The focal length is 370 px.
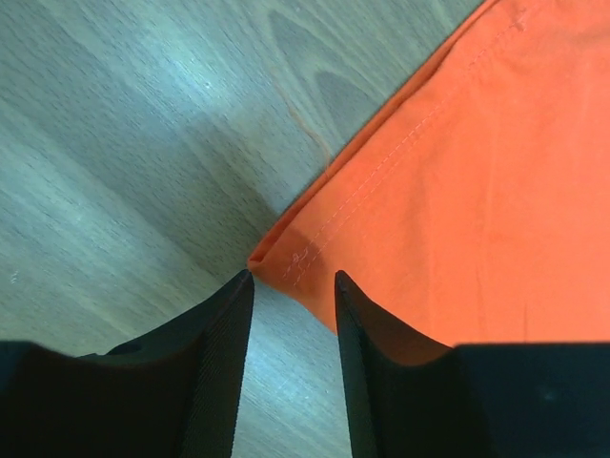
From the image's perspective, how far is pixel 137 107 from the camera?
0.135m

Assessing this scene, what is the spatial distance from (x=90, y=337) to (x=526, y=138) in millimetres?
212

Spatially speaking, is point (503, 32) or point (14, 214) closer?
point (14, 214)

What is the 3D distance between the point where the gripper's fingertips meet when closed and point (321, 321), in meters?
0.034

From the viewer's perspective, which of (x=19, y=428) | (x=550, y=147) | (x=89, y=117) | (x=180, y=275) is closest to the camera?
(x=19, y=428)

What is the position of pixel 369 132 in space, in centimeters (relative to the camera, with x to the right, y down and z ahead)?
(2.6, -4.3, 15.8)

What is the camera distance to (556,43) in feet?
0.550

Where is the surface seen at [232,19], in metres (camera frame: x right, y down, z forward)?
(-0.028, -0.078, 0.136)

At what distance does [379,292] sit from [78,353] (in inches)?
5.16

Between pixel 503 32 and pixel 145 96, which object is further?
pixel 503 32

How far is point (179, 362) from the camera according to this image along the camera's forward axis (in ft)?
0.217

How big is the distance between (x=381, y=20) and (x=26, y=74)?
131 mm

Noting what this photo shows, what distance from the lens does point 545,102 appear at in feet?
0.569

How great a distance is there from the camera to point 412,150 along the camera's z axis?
16.2 cm

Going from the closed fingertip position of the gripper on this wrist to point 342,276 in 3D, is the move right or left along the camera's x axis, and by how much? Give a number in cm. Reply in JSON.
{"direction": "right", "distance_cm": 1.9}

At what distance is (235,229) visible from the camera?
0.154 metres

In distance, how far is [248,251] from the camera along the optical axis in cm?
15.7

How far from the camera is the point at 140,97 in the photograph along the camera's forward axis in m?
0.135

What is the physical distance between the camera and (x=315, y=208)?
157 millimetres

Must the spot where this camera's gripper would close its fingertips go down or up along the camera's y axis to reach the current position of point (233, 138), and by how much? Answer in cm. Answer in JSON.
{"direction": "up", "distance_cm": 5.6}

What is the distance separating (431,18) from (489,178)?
76mm

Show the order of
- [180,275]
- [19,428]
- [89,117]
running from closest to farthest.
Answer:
[19,428], [89,117], [180,275]

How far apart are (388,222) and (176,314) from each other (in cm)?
10.0

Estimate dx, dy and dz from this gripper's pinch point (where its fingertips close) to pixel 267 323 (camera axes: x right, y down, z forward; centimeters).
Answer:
(-1.2, 2.2, 1.8)

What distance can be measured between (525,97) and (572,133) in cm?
3.4

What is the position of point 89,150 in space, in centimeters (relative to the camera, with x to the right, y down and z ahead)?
(-8.0, -3.0, 13.5)
